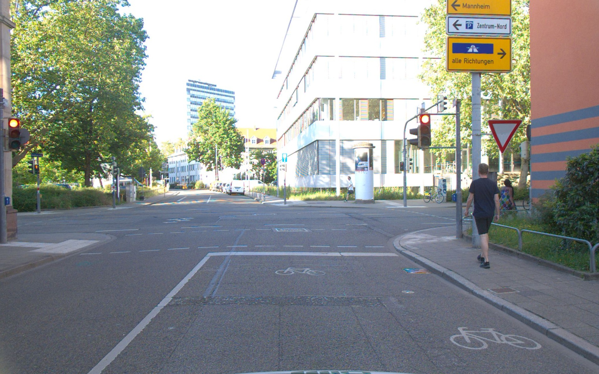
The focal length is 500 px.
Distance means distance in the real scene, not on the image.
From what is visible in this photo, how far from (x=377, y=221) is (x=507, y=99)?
73.9 ft

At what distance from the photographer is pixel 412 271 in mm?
9344

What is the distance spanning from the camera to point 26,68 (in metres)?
29.3

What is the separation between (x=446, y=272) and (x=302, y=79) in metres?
50.5

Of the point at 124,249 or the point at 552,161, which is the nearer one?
the point at 124,249

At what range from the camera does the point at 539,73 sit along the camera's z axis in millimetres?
16870

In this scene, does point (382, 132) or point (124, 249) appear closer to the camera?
point (124, 249)

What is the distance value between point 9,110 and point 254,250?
8.48 metres

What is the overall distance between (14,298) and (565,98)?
50.4 ft

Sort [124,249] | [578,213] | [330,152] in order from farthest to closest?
1. [330,152]
2. [124,249]
3. [578,213]

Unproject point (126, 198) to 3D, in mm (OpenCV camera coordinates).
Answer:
(-15577, 1183, 44153)

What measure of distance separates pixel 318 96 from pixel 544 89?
1240 inches

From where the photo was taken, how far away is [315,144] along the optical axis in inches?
1907

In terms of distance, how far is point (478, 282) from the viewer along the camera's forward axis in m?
7.97

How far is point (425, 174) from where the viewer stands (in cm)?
4834

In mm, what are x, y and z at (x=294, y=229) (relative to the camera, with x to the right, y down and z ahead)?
(-333, 1441, 16591)

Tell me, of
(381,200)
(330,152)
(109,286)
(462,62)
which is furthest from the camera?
(330,152)

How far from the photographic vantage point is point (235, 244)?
42.7ft

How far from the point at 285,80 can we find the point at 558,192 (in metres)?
69.9

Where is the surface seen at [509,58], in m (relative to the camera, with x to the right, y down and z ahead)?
(4.57, -2.67, 11.22)

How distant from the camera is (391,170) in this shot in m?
48.0

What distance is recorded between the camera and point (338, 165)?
43266 millimetres

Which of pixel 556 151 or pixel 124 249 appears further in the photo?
pixel 556 151
